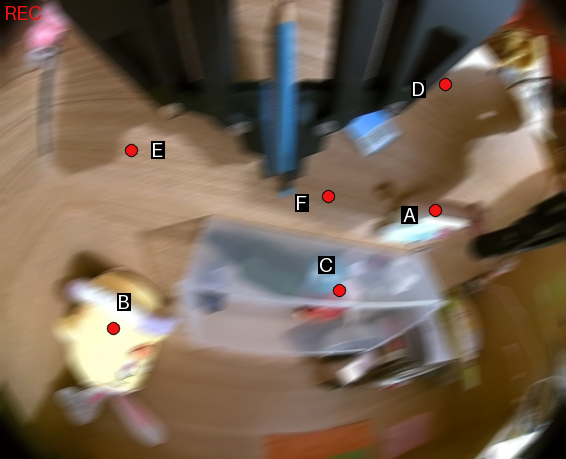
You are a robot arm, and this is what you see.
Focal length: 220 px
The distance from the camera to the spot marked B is 7 in.
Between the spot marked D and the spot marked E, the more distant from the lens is the spot marked E.
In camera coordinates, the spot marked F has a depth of 7 in.
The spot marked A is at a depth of 6 in.
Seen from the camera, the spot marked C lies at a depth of 6 in.
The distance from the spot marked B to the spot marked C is 10 in.
